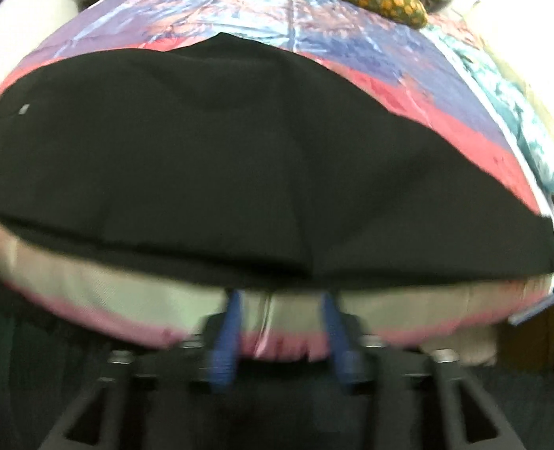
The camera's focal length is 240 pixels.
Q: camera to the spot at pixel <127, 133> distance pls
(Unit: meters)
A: 0.150 meters
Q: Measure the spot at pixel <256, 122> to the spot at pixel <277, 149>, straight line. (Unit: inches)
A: 1.2 inches
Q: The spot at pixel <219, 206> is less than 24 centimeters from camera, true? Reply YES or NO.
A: YES
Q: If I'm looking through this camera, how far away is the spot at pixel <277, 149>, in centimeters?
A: 17.1 centimeters
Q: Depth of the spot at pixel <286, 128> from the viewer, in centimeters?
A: 18.1 centimeters
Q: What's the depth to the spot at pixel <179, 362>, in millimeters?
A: 65 millimeters
